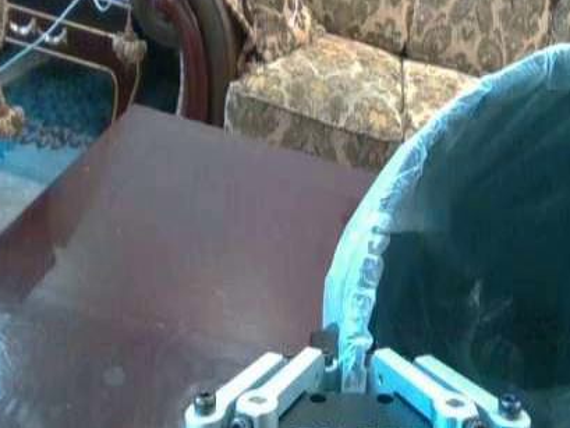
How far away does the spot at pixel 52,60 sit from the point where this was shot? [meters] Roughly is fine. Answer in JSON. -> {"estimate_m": 1.72}
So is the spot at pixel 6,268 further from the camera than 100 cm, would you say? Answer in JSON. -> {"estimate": false}
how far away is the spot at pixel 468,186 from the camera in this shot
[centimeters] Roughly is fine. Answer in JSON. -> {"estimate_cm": 26}
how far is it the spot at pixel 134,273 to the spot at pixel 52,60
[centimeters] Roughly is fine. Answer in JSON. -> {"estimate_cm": 138}
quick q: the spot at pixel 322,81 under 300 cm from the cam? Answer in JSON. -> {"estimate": true}
